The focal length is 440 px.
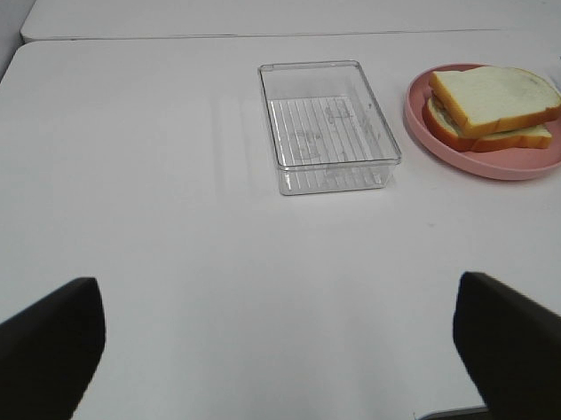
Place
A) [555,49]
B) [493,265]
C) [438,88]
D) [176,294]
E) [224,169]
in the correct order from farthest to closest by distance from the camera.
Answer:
[555,49]
[438,88]
[224,169]
[493,265]
[176,294]

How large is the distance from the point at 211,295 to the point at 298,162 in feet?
0.639

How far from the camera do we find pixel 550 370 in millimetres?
86

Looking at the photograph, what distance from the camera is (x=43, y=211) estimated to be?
451 mm

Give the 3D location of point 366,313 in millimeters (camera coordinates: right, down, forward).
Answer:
(76, 92, 396)

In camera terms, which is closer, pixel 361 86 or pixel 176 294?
pixel 176 294

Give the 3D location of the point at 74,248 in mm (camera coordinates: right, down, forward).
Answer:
(-198, 37, 425)

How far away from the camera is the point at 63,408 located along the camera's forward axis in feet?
0.334

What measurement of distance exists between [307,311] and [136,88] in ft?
1.279

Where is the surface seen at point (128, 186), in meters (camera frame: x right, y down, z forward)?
(-0.166, -0.026, 0.478)

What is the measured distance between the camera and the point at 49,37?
65.9 cm

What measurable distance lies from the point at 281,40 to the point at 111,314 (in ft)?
1.614

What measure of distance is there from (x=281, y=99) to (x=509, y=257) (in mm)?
334

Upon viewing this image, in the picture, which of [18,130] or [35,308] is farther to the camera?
[18,130]

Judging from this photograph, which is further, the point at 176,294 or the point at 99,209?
the point at 99,209

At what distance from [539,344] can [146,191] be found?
434 millimetres

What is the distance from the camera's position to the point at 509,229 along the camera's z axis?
46.5cm

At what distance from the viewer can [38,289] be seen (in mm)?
396

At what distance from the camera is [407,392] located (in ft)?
1.162

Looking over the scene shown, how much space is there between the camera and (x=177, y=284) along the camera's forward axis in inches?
15.93

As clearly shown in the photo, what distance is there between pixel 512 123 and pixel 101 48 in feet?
1.872

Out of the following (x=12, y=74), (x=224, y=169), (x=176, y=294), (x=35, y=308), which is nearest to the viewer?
(x=35, y=308)

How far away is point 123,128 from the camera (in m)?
0.537
